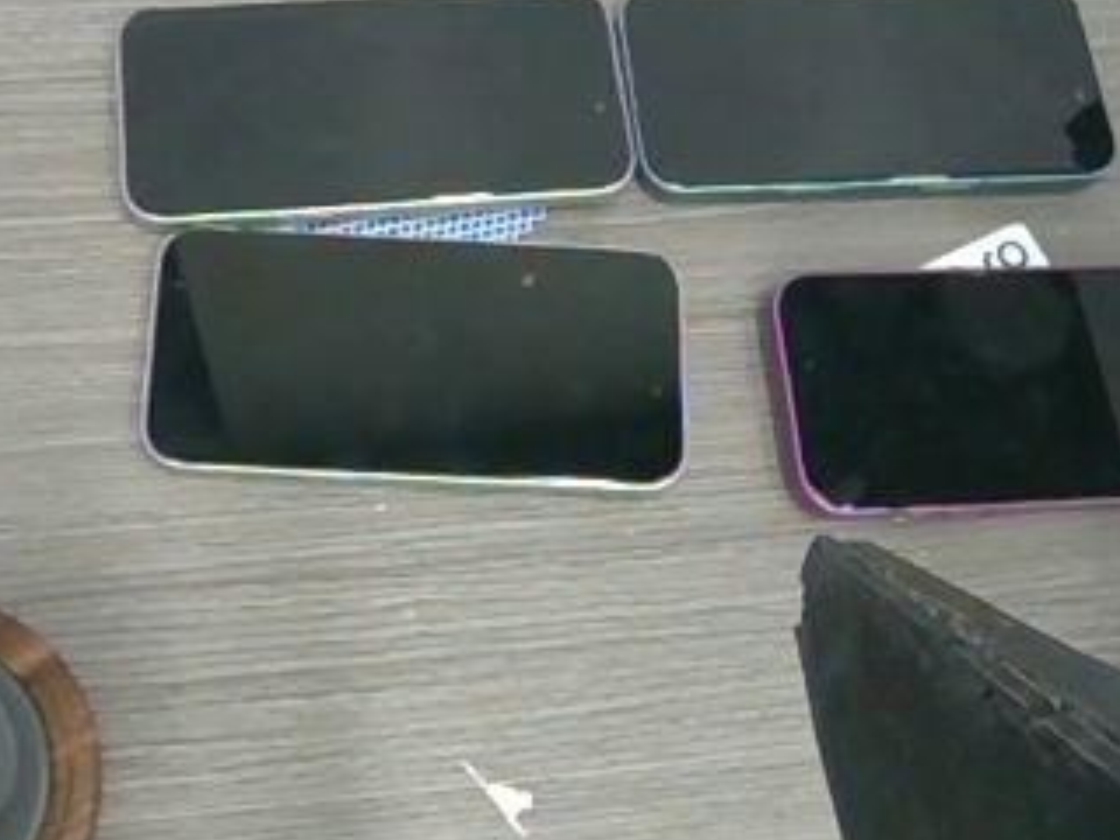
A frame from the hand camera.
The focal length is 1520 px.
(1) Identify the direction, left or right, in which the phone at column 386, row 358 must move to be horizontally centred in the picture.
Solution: right
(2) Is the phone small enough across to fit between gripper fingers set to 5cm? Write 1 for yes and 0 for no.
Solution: 0
